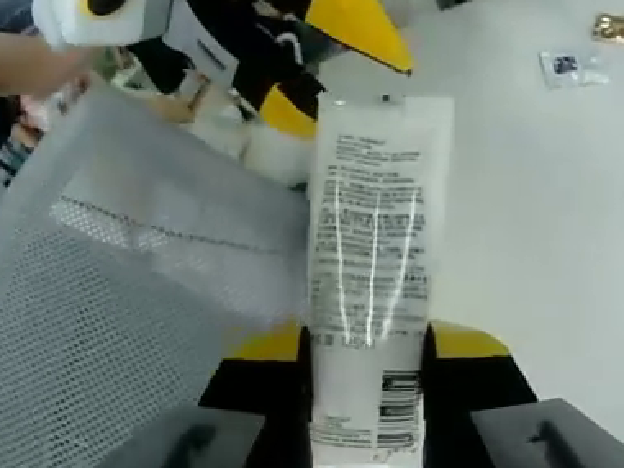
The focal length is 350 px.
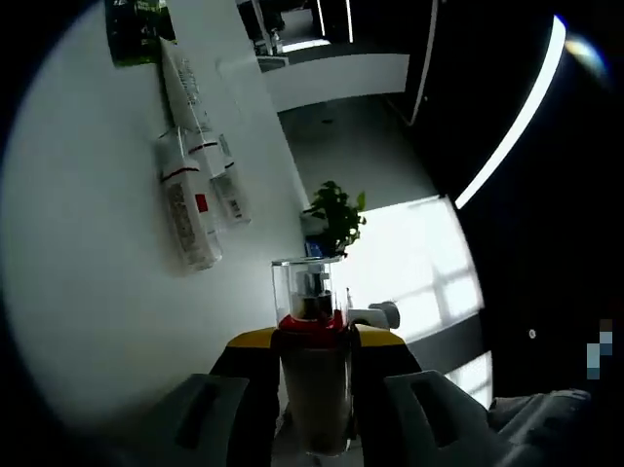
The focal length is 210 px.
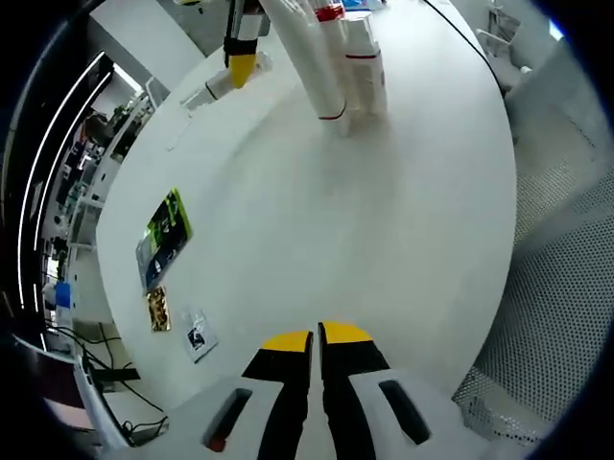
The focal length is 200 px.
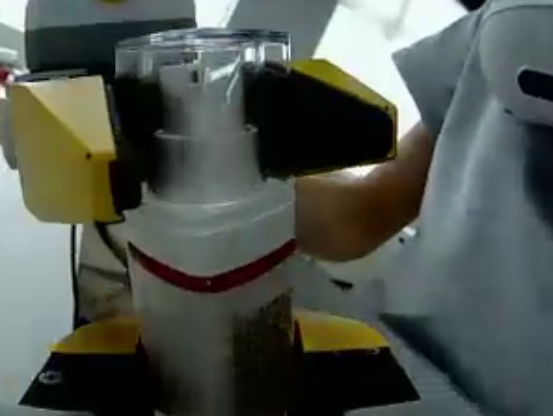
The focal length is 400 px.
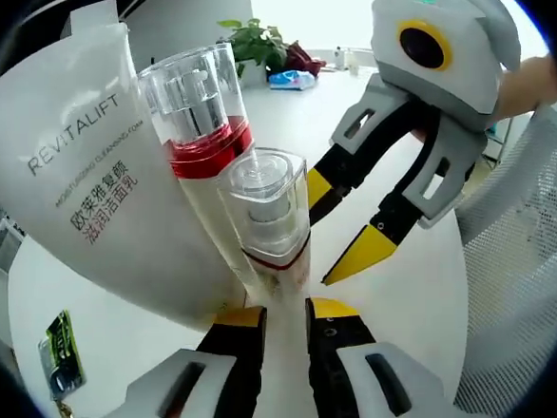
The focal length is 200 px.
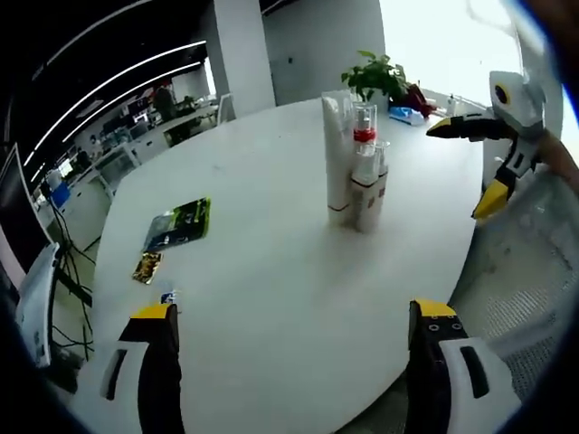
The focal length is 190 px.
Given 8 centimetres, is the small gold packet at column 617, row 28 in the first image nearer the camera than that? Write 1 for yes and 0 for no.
0
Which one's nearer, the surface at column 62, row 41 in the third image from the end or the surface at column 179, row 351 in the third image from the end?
the surface at column 179, row 351 in the third image from the end
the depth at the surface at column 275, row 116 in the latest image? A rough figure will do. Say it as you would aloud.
eighty-nine centimetres
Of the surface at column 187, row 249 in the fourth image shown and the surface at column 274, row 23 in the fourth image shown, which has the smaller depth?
the surface at column 187, row 249 in the fourth image shown
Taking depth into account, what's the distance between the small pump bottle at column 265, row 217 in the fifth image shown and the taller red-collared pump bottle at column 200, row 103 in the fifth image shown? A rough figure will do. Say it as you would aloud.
five centimetres
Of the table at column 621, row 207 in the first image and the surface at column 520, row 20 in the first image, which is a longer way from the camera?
the surface at column 520, row 20 in the first image
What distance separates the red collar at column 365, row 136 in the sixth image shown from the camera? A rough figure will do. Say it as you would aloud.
twenty-two centimetres
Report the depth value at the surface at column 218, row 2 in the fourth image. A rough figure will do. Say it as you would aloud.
two hundred twenty-two centimetres
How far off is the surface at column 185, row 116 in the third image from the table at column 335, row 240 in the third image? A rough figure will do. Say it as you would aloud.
fifty-one centimetres
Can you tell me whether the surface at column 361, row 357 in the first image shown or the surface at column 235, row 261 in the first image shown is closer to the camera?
the surface at column 361, row 357 in the first image shown
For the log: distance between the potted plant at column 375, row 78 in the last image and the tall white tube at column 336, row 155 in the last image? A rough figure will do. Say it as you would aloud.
eighty-five centimetres
